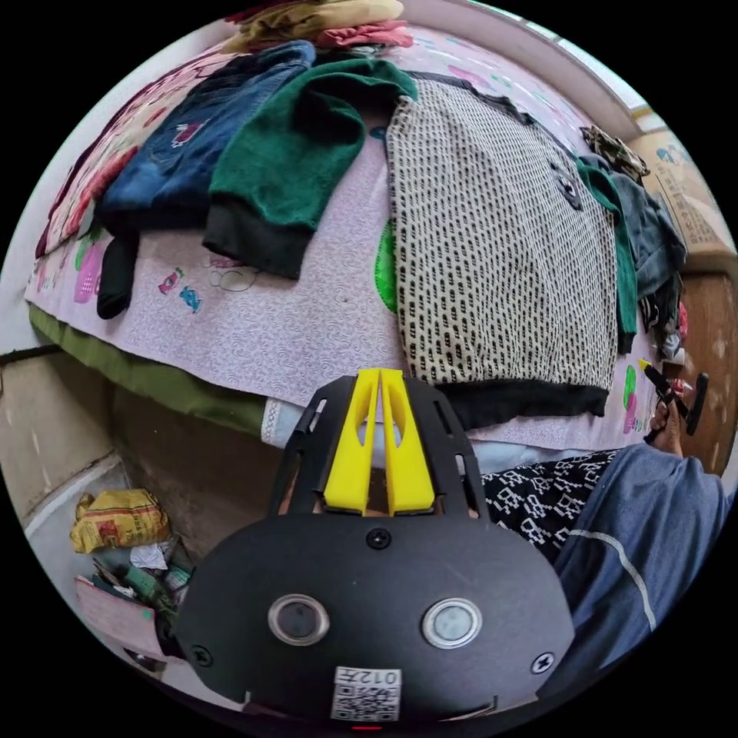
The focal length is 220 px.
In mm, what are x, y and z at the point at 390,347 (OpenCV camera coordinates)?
(18, -30, 221)

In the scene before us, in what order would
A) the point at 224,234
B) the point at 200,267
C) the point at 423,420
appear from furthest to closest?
the point at 200,267
the point at 224,234
the point at 423,420

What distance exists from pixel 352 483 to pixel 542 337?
29.1cm

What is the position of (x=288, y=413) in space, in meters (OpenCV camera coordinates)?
(-0.092, 0.041, 0.224)

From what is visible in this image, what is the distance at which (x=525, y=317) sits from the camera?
228mm

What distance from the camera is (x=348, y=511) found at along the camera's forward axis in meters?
0.061

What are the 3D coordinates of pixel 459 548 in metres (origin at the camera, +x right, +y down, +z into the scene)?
(0.023, 0.045, 0.043)

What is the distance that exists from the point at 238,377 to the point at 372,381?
17.3 cm

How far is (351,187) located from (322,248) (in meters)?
0.090

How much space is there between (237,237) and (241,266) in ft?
0.137

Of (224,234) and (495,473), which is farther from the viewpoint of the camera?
(495,473)

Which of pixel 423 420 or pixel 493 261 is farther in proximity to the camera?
pixel 493 261

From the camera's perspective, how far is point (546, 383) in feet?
0.782

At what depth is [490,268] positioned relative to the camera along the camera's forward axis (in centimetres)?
20.9

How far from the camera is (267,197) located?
17.1cm

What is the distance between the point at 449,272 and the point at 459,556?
0.238m

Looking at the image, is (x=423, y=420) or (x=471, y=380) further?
(x=471, y=380)

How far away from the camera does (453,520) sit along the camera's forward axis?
0.164 ft

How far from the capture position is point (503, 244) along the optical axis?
209 mm

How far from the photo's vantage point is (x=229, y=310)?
19.8cm

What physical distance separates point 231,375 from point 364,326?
153 mm

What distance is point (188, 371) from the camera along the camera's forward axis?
202 mm

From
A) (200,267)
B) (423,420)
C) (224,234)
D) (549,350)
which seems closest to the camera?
(423,420)
